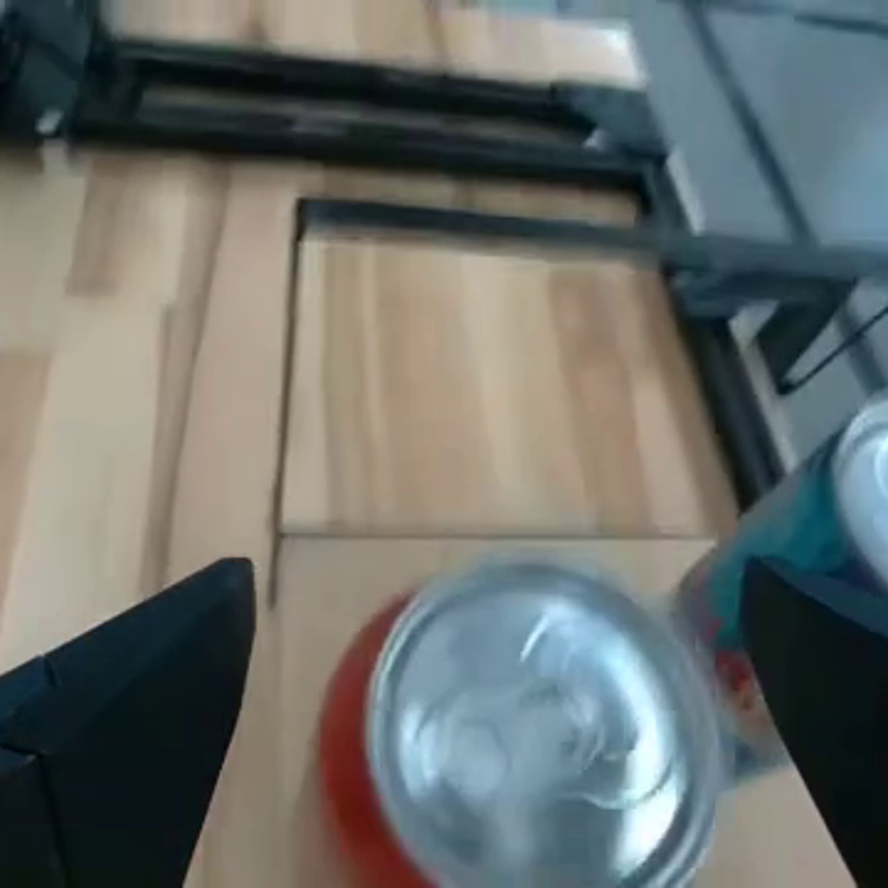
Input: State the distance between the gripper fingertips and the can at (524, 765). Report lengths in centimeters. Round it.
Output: 3 centimetres.
